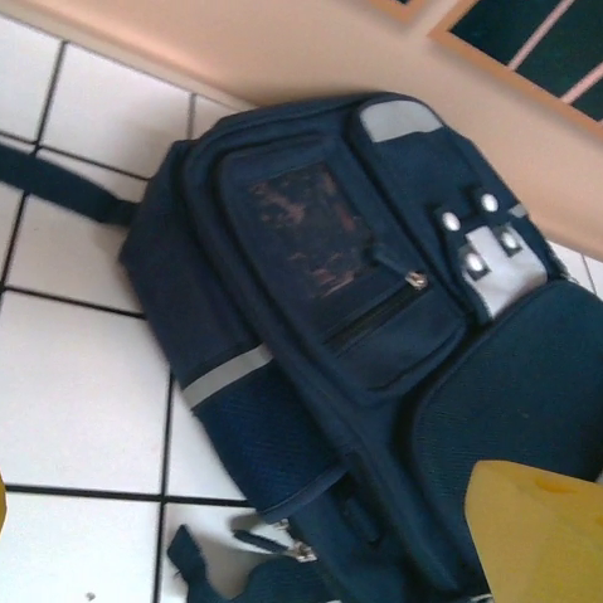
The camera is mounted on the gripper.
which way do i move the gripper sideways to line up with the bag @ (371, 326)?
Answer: Right.
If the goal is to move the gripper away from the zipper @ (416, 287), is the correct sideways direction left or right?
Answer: Left.
